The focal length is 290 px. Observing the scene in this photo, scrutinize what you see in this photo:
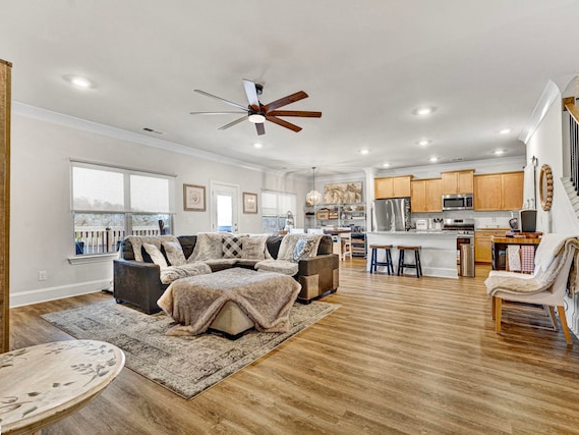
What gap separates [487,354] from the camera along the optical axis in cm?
237

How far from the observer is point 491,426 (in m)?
1.54

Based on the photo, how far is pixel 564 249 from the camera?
2486mm

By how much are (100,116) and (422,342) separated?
203 inches

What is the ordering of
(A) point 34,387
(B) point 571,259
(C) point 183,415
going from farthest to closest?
(B) point 571,259 → (C) point 183,415 → (A) point 34,387

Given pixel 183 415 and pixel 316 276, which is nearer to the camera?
pixel 183 415

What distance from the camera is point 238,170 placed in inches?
293

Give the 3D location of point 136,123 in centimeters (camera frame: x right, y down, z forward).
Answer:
(-243, -149, 469)

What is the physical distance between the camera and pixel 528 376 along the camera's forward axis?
2.02 meters

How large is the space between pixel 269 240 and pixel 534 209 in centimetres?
445

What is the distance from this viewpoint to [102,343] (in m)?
1.13

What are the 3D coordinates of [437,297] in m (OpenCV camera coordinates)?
(2.12, 1.15, 4.08)

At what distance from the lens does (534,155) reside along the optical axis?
188 inches

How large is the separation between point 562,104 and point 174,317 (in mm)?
4976

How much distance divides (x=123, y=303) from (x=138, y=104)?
8.88 ft

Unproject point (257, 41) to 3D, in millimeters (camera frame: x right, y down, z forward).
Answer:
(-276, -1561, 2574)

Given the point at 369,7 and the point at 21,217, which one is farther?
the point at 21,217

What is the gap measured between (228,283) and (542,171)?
14.7ft

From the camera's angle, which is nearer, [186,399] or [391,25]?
[186,399]

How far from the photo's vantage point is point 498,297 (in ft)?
9.11

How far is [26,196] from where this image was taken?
410cm

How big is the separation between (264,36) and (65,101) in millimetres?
3057

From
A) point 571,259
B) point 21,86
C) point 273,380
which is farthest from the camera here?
point 21,86
